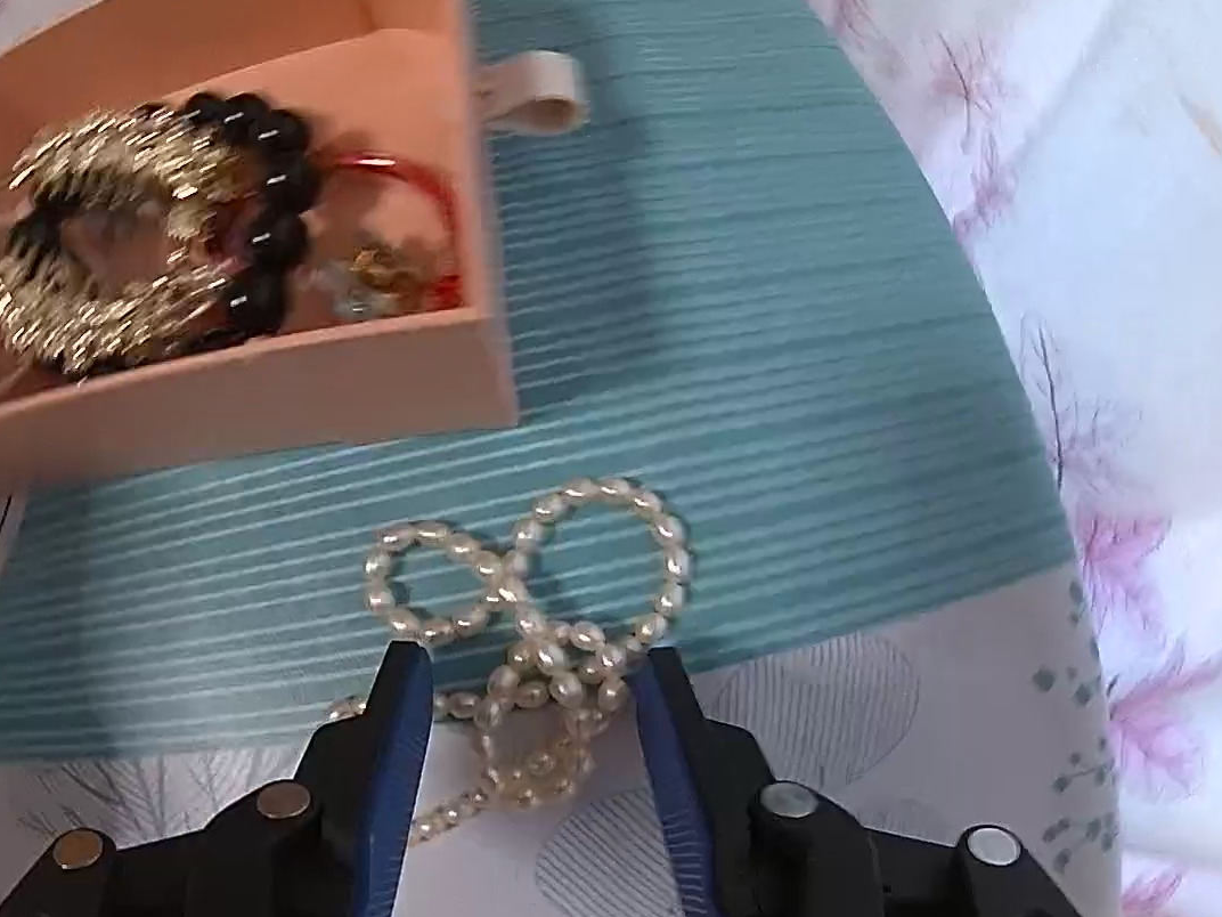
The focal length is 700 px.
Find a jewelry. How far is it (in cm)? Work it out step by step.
Pixel: (540, 676)
Edge pixels: (510, 536), (575, 789)
Size in pixels = √((575 − 510)² + (789 − 536)²) = 261 px
Real size ≈ 4.9 cm
Depth = focal length × real size ÷ size in pixels = 700 × 4.9 ÷ 261 = 13.1 cm
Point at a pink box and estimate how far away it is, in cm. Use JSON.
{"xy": [337, 13], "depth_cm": 16.0}
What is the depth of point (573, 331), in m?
0.14
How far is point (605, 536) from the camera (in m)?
0.13
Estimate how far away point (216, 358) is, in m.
0.10
